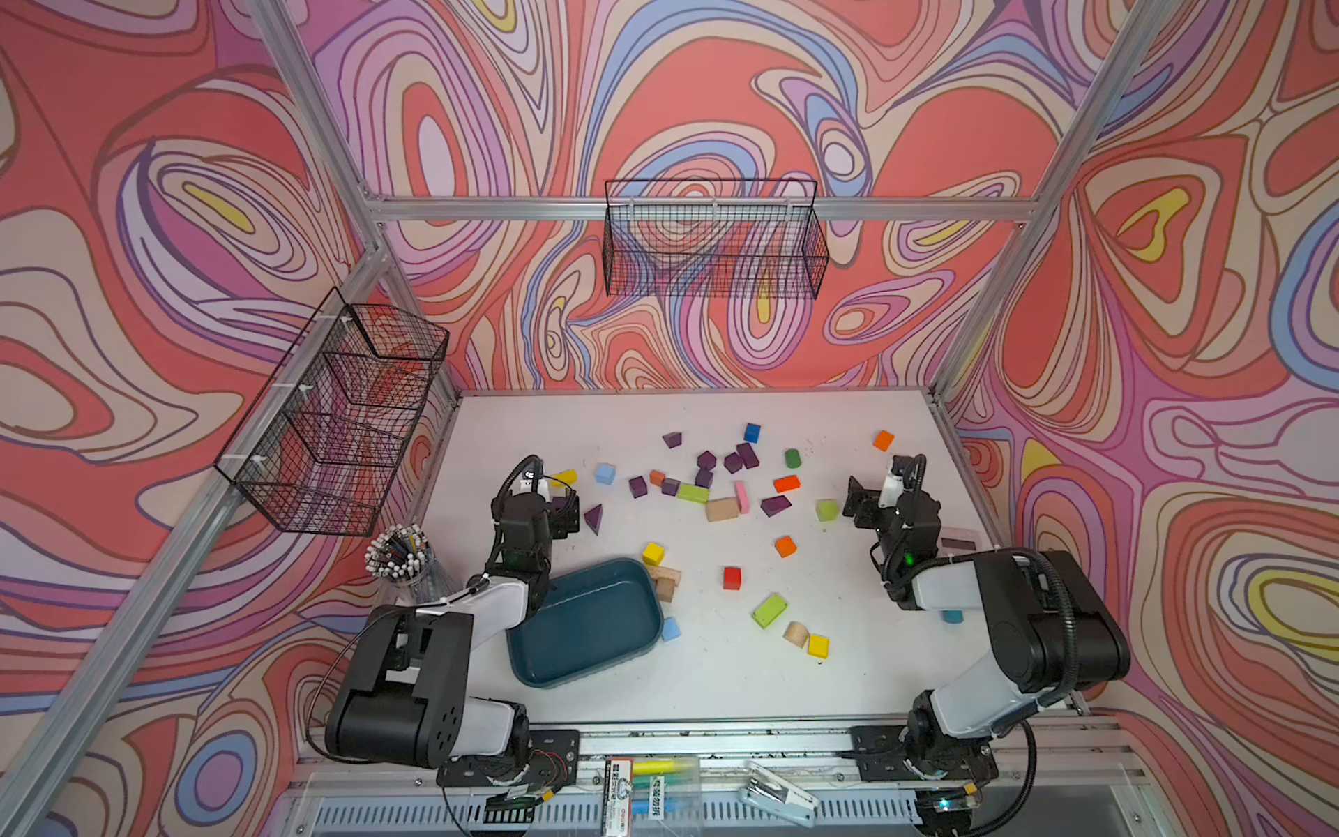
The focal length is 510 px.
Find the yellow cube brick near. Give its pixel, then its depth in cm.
(819, 646), 85.0 cm
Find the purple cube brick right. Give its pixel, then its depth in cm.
(749, 457), 109.6 cm
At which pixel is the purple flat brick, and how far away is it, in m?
(771, 506), 1.018 m
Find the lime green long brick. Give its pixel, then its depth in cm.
(699, 494), 104.4 cm
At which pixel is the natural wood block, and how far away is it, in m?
(717, 510), 1.016 m
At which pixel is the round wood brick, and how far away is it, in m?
(796, 632), 0.861 m
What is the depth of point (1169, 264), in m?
0.69
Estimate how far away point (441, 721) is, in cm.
43.7
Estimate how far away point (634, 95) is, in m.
0.80
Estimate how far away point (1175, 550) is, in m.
0.67
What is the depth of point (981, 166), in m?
0.88
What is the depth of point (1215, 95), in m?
0.63
